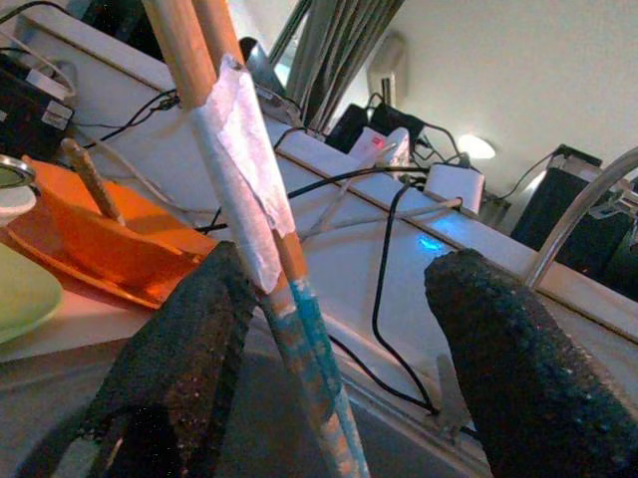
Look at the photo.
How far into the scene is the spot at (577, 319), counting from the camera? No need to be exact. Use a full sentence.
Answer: Measured from the camera, the spot at (577, 319) is 44 cm away.
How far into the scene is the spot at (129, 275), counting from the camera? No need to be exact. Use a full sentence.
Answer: Measured from the camera, the spot at (129, 275) is 33 cm away.
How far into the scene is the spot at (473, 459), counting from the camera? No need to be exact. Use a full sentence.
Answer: Measured from the camera, the spot at (473, 459) is 40 cm away.
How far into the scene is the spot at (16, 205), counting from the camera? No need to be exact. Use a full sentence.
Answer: Measured from the camera, the spot at (16, 205) is 18 cm away.
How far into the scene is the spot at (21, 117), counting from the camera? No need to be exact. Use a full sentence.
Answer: Measured from the camera, the spot at (21, 117) is 52 cm away.
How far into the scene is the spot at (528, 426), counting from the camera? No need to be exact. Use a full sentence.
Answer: Measured from the camera, the spot at (528, 426) is 6 cm away.
